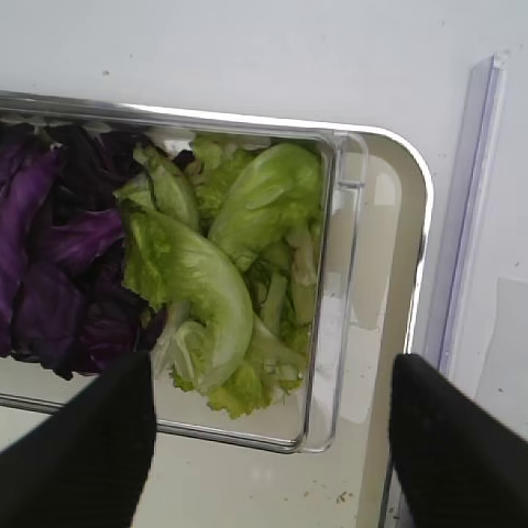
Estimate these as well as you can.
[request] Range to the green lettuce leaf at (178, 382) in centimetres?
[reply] That's 26.1 cm.
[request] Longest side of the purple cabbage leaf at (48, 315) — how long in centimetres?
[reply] My estimate is 4.8 cm.
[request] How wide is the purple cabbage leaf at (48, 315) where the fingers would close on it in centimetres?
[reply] Roughly 3.0 cm.
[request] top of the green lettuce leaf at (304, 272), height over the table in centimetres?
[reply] Its top is 3.9 cm up.
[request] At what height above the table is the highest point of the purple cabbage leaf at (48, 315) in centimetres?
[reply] It reaches 3.6 cm.
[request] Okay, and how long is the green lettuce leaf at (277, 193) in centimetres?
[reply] It's 5.7 cm long.
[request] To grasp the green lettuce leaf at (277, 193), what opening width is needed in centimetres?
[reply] Around 3.1 cm across.
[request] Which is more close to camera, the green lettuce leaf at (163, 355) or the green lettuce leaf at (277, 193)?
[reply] Should be the green lettuce leaf at (277, 193).
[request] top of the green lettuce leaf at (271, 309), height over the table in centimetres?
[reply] It reaches 3.1 cm.
